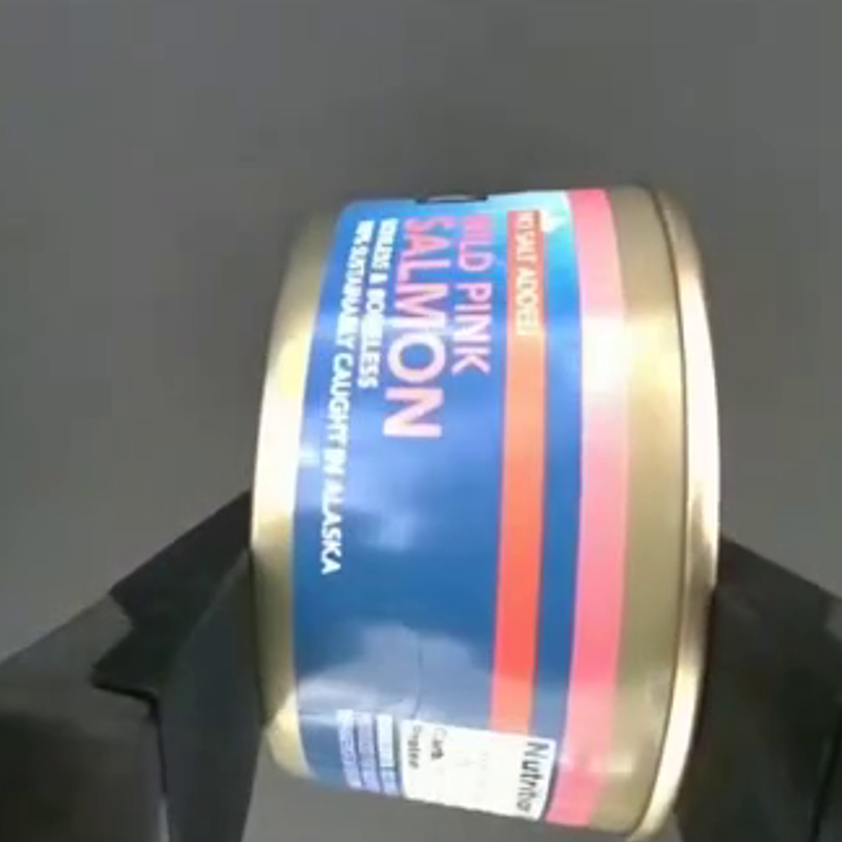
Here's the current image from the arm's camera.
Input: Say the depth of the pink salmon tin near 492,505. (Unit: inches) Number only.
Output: 3.2
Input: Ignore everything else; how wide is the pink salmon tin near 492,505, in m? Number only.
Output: 0.044
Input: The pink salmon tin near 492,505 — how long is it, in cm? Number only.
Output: 6.9
